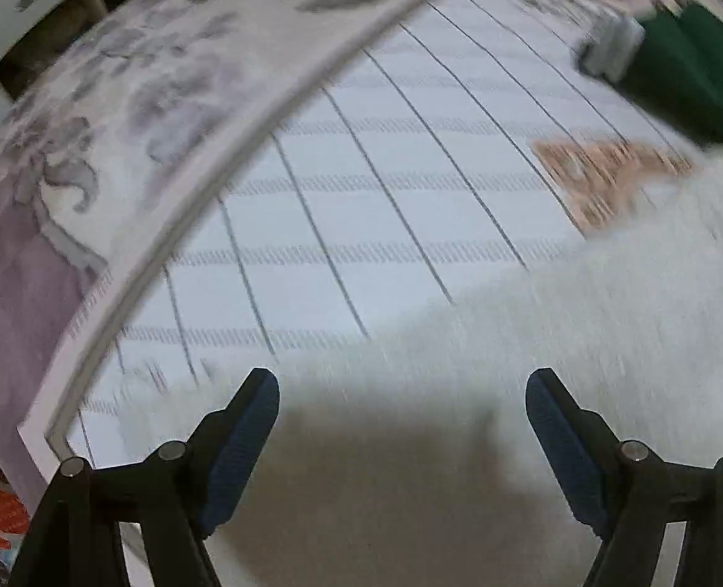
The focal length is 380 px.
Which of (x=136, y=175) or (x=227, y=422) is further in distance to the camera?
(x=136, y=175)

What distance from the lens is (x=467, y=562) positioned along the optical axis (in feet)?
0.60

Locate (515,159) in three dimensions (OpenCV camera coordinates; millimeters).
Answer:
(125, -109, 285)

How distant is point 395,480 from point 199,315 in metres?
0.17

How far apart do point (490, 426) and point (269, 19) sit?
0.52 metres

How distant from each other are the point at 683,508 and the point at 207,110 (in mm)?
432

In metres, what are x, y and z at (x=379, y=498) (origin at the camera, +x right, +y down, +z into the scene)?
(0.008, 0.120, 0.204)

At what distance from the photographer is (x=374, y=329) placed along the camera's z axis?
0.812ft

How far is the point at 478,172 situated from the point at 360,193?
9.4 centimetres

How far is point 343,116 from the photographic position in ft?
1.03

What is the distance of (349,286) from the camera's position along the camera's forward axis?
259 millimetres

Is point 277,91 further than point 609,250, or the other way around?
point 277,91

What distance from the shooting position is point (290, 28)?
0.39m

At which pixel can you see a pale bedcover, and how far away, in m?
(334, 194), 0.285 m

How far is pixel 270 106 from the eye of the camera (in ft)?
1.07

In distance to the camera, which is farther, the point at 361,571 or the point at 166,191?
the point at 166,191

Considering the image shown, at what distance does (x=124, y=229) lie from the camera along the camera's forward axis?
29.7 cm

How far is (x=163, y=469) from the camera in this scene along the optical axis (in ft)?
0.24
